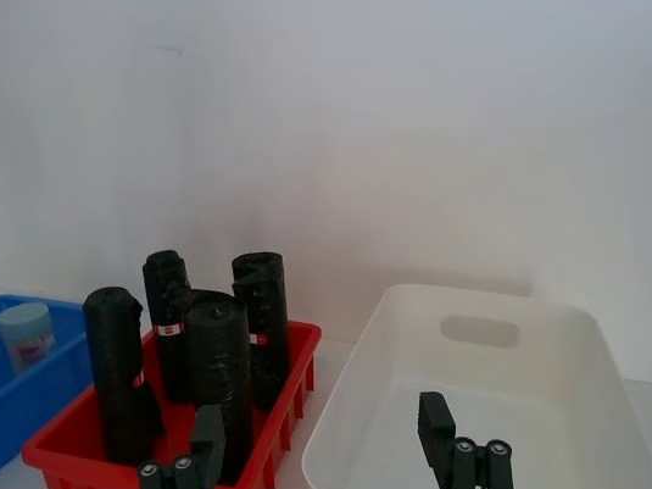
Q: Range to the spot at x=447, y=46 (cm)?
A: 48.2 centimetres
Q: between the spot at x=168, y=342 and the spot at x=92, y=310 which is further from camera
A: the spot at x=168, y=342
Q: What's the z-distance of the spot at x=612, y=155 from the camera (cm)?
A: 47.6 centimetres
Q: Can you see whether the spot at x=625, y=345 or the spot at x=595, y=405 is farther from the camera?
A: the spot at x=625, y=345
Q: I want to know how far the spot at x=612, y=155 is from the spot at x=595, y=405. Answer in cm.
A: 24.1 centimetres
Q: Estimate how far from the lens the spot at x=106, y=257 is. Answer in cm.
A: 67.7 centimetres
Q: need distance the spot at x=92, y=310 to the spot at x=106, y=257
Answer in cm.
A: 35.6 centimetres
